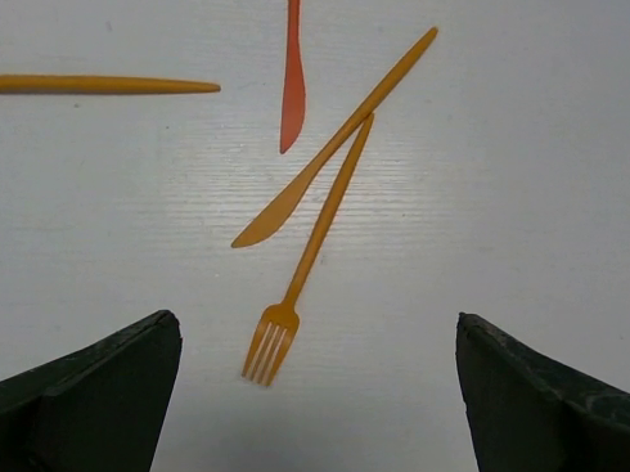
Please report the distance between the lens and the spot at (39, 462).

8.0 centimetres from the camera.

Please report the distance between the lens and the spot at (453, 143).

32.4 centimetres from the camera.

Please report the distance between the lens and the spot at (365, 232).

31.3 centimetres from the camera.

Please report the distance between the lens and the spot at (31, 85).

30.4 centimetres from the camera.

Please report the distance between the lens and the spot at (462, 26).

33.3 centimetres from the camera.

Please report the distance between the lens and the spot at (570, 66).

33.7 centimetres from the camera.

